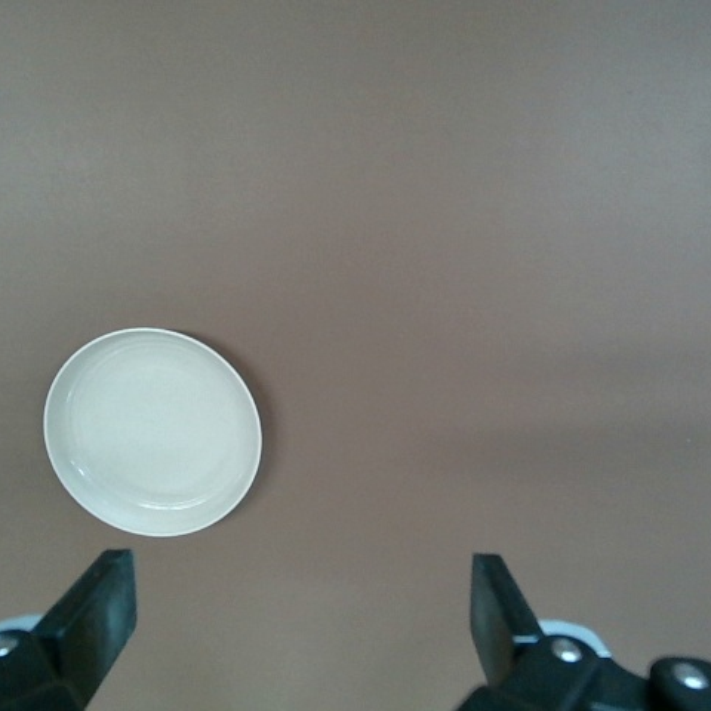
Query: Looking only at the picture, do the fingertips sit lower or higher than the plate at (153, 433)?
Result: Lower.
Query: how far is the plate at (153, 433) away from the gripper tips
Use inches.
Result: 16.1 inches.
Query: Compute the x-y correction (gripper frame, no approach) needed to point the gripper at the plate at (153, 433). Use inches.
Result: Left by 6.5 inches, down by 2.1 inches.
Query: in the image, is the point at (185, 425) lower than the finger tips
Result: No.
